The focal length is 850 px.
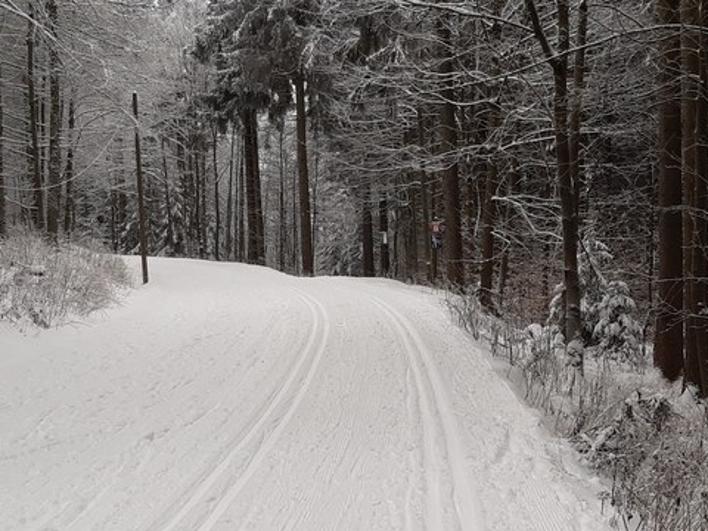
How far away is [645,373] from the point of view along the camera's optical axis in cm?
1292

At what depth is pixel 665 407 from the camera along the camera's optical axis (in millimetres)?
7422

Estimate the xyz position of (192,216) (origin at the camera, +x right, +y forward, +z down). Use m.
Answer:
(-9.79, 51.97, -2.69)

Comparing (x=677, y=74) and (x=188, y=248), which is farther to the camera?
(x=188, y=248)

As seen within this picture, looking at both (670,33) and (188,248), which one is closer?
(670,33)

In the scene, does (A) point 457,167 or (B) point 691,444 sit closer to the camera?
(B) point 691,444

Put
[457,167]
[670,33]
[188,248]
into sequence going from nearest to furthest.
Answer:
[670,33] → [457,167] → [188,248]

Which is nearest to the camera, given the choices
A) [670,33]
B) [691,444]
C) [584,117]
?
[691,444]

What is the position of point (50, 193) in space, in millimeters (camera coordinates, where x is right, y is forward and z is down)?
(-10566, 29977, -2321)

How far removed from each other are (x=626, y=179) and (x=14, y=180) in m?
20.5

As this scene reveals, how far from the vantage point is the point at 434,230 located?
27728 mm

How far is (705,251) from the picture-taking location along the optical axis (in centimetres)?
1143

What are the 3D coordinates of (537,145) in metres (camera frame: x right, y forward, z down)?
(3.33, 16.11, -2.08)

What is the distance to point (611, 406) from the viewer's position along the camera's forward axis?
8.63 metres

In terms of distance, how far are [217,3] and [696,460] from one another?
28.6 m

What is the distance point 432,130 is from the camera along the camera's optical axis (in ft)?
78.0

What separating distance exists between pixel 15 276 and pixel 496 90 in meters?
8.90

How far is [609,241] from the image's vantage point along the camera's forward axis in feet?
61.2

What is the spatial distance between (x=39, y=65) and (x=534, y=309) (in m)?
16.8

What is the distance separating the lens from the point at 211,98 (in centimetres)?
3306

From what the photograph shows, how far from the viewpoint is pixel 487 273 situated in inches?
719

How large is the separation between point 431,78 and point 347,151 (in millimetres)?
16174

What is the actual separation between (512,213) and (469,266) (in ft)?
11.2
